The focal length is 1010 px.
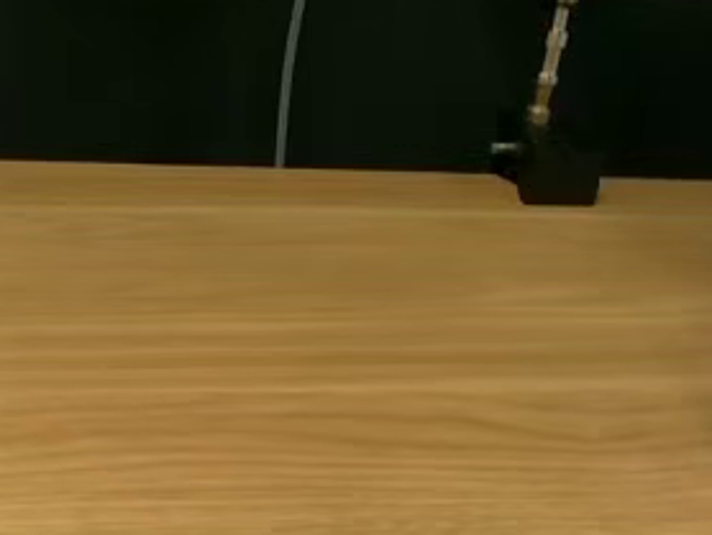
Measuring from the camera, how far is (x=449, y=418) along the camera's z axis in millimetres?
402

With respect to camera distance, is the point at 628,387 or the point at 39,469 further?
the point at 628,387

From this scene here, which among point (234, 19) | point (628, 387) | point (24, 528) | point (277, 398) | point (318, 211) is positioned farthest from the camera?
point (234, 19)

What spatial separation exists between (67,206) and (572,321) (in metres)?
0.266

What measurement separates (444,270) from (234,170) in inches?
6.17

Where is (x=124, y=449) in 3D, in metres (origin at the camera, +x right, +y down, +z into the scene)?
(-0.084, 0.066, 0.353)

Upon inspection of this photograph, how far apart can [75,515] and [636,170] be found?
599 millimetres

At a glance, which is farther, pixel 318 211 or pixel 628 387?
pixel 318 211

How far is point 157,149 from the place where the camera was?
716mm

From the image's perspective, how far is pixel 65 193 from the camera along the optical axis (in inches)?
21.60

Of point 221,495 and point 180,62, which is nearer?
point 221,495

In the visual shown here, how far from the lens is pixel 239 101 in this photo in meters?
0.710

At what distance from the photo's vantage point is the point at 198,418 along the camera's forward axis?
14.81 inches

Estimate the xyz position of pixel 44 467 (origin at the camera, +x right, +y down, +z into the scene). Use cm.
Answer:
(-10.9, 7.0, 33.6)

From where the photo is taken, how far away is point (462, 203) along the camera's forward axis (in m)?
0.605

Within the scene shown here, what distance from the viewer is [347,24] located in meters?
0.700

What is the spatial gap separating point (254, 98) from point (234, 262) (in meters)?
0.241

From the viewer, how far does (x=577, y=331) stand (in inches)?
18.96

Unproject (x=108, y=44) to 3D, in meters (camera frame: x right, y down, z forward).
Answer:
(-0.168, -0.151, 0.674)

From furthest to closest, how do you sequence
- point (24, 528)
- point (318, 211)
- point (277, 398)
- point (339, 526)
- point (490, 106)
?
point (490, 106)
point (318, 211)
point (277, 398)
point (339, 526)
point (24, 528)

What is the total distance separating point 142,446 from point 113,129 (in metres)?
0.394

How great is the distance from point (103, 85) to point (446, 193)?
0.250m

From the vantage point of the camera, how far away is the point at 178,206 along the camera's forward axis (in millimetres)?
551
